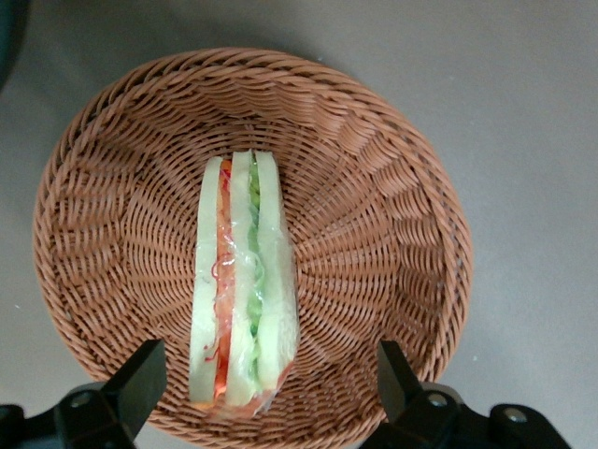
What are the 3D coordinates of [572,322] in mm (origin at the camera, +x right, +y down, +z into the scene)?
(215, 74, 286)

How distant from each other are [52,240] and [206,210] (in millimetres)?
118

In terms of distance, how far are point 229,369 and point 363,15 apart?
0.747ft

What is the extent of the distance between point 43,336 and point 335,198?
0.968 feet

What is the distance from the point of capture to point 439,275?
0.23m

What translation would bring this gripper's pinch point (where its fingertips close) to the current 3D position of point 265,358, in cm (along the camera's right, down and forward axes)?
(-0.6, 1.5, 2.4)

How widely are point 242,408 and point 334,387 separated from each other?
0.387 ft

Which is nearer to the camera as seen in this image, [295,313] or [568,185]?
[295,313]

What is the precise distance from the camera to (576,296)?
0.915 ft

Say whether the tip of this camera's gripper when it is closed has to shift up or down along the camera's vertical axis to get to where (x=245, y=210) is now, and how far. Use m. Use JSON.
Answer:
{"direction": "up", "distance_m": 0.063}

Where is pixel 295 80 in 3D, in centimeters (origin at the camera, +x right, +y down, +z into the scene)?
(-0.3, -8.1, 19.8)

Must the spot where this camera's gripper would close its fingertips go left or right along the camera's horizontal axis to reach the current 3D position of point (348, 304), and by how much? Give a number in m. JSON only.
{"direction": "right", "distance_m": 0.048}

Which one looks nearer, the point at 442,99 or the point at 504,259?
the point at 442,99

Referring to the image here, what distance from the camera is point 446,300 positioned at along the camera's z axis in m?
0.23

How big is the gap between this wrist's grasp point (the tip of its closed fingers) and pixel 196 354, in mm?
54

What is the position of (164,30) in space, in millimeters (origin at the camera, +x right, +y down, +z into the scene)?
(-92, -135, 244)

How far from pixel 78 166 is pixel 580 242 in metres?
0.36

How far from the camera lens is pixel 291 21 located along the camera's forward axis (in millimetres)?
236

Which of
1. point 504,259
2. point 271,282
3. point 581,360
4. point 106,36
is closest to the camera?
point 271,282

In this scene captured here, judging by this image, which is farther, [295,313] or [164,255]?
[164,255]

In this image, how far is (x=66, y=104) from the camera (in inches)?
10.40

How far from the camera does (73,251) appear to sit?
0.26m

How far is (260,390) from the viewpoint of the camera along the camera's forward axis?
0.19 meters

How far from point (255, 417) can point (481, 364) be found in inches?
7.62

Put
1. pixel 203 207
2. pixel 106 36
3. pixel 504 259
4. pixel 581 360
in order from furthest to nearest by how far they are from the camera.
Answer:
pixel 581 360, pixel 504 259, pixel 106 36, pixel 203 207

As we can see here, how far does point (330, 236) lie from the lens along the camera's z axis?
265mm

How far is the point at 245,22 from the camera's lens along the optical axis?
0.782 ft
